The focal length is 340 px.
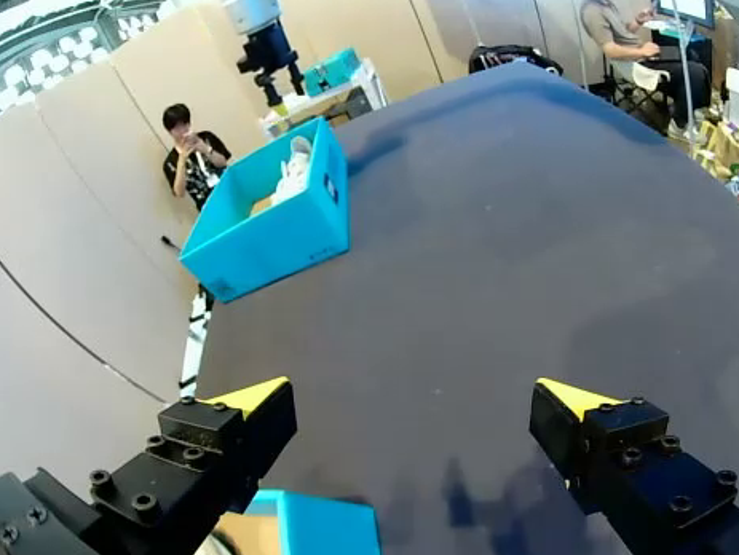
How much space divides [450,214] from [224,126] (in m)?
2.532

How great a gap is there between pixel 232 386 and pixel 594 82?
2.722 m

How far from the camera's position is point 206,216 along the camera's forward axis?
687mm

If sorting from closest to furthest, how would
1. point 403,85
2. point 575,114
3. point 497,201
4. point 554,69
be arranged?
point 497,201, point 575,114, point 554,69, point 403,85

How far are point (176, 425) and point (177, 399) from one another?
6.416 feet

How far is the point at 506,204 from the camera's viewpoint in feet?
1.611

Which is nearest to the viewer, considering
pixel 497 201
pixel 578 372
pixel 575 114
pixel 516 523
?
pixel 516 523

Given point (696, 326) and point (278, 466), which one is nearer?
point (696, 326)

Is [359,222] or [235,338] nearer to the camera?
[235,338]

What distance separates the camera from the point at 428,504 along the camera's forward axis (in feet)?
0.913

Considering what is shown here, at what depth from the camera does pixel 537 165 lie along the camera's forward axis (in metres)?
0.517

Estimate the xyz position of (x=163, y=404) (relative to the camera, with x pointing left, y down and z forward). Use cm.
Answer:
(110.9, 67.6, 146.0)

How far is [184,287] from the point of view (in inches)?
81.61

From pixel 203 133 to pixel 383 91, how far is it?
1.335 meters

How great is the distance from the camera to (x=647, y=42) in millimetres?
1218

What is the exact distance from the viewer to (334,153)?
2.375 feet

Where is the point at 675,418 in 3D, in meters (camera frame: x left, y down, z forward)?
(-0.287, 0.147, 0.203)

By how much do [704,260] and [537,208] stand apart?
0.269 metres

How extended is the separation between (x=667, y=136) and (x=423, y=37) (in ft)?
5.788

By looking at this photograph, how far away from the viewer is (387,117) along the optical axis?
941 mm

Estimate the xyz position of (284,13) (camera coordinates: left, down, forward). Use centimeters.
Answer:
(68.2, -184.4, 181.0)

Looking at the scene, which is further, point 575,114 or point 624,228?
point 575,114

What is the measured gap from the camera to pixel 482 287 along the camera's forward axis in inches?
16.42
